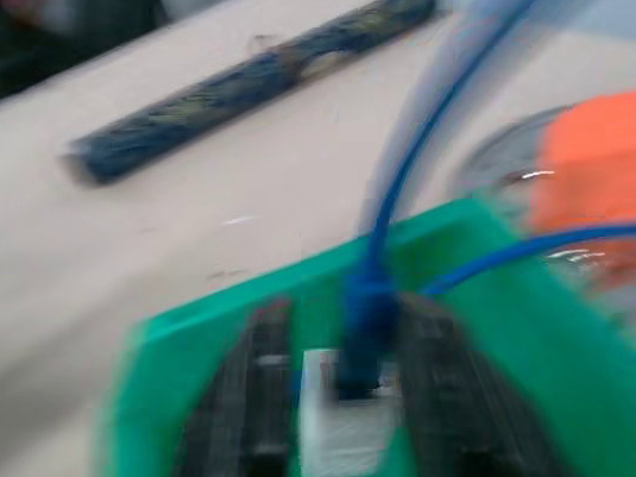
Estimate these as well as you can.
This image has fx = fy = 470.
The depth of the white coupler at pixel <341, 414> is 9.5 centimetres.
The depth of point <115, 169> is 37.5 centimetres.
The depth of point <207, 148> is 40.2 centimetres.
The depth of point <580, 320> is 14.1 centimetres.
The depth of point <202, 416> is 6.7 centimetres.
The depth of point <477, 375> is 7.3 centimetres.
